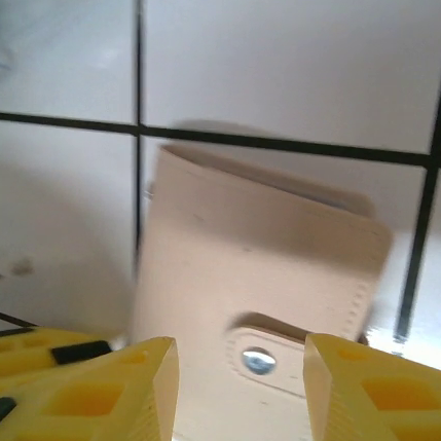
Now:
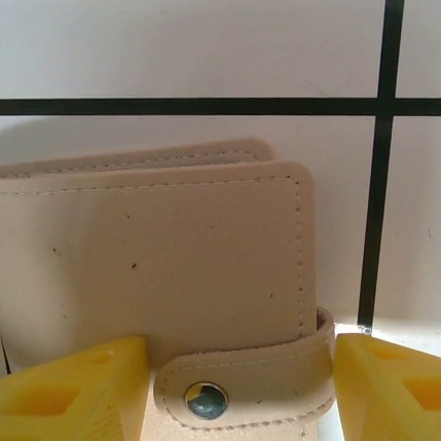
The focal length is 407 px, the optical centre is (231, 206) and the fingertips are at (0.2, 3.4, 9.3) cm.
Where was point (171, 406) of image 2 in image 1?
[232, 354]
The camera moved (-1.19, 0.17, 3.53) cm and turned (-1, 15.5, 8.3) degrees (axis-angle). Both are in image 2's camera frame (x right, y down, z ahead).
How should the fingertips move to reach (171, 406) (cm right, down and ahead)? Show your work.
In image 1: (232, 354)
Lens distortion: small
Without the rotation = (232, 354) rotated by (1, -15.5, -8.3) degrees = (142, 357)
Disparity in y = 357 - 406 = -49 px
Pixels from centre = 357 - 206 = 151 px
Depth = (focal length · move down - pixels from centre · move ahead) / disparity = (407 · 0.17 - 151 · 3.53) / (-49) = (69.19 - 533.03) / (-49) = -463.84 / (-49) = 9.5 cm
Right of the camera = (x - centre x) · depth / focal length = (171 - 231) · 9.5 / 407 = -1.4 cm
Down from the camera = (y - centre y) · depth / focal length = (406 - 206) · 9.5 / 407 = 4.7 cm
From the fingertips = (right, down, depth) - fingertips = (-1.4, 4.7, 9.5) - (0.2, 3.4, 9.3) = (-1.6, 1.3, 0.2) cm
Would closing now pinch that exact spot? maybe
